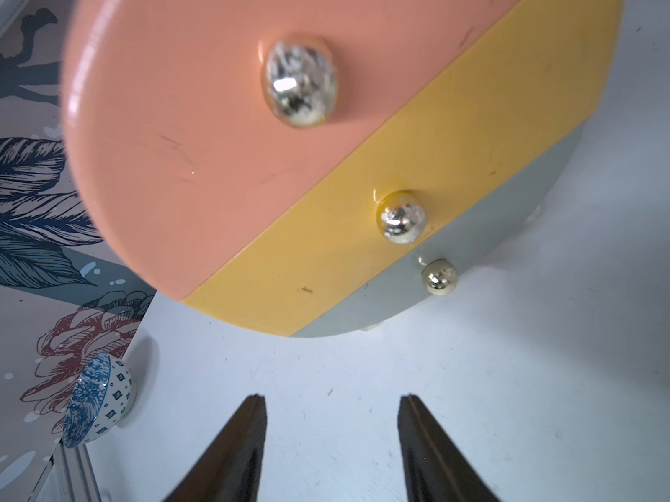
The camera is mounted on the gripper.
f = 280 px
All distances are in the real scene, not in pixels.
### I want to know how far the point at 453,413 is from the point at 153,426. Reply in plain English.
The Euclidean distance from the point at 453,413 to the point at 153,426 measures 40.3 cm.

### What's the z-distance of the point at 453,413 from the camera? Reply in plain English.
Looking through the camera, the point at 453,413 is about 21.3 cm away.

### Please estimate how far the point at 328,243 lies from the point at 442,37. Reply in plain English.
The distance separating the point at 328,243 and the point at 442,37 is roughly 7.3 cm.

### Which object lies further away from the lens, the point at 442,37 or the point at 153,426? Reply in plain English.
Of the point at 442,37 and the point at 153,426, the one farther from the camera is the point at 153,426.

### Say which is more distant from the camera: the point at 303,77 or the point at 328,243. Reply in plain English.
Checking the point at 303,77 against the point at 328,243, the farther from the camera turns out to be the point at 328,243.

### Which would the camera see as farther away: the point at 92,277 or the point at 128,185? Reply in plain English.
Between the point at 92,277 and the point at 128,185, the object deeper in the scene is the point at 92,277.

